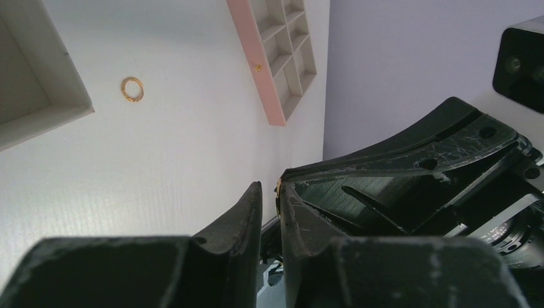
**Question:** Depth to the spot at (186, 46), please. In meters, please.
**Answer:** Around 0.30 meters

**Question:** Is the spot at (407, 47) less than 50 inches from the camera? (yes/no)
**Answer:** Yes

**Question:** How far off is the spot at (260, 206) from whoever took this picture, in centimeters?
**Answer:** Around 11 centimeters

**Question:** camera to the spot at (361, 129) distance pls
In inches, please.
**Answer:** Around 29 inches

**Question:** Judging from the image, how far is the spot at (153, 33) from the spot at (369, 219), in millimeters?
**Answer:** Around 251 millimeters

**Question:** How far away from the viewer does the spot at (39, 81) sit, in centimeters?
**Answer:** Around 16 centimeters

